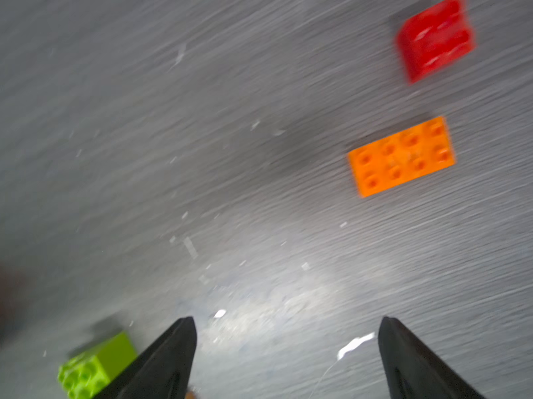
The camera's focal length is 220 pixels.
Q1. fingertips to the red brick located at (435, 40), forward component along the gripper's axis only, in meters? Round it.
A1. I'd say 0.10 m.

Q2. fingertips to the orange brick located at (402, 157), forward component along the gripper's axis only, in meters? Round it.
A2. I'd say 0.08 m.

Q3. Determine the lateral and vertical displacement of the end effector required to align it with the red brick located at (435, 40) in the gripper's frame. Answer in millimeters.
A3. To center the red brick located at (435, 40) on the tool axis, the gripper moves 82 mm to the right and 108 mm up.

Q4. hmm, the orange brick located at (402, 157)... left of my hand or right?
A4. I'd say right.

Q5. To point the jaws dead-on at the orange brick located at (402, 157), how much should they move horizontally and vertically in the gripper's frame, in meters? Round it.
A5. The alignment correction needed for the orange brick located at (402, 157) in the gripper's frame is 0.07 m to the right and 0.05 m up.

